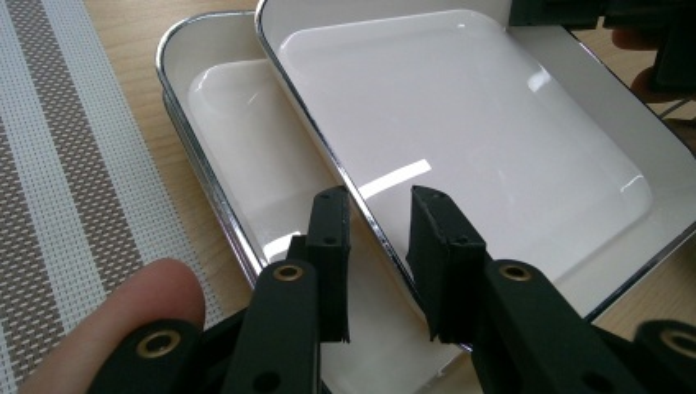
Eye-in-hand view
Taking depth into account, the spot at pixel <452, 176> and the spot at pixel <228, 50> are 10.1 cm apart.
Straight-line distance, the spot at pixel <524, 23> to the spot at pixel <552, 122>: 5.4 cm.
Out of the spot at pixel <452, 176> and the spot at pixel <552, 122>, closest to the camera is the spot at pixel <452, 176>.
